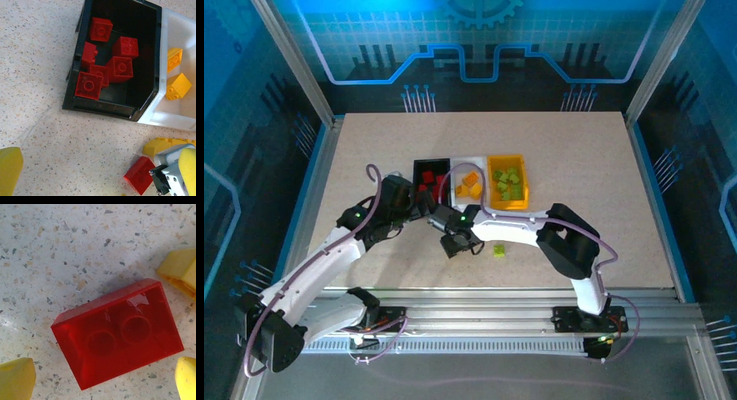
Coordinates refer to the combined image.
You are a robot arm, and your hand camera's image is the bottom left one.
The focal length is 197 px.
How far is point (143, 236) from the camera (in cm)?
9.6
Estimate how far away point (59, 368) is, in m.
0.107
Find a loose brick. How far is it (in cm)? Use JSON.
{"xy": [116, 333], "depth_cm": 9.1}
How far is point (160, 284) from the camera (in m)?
0.079
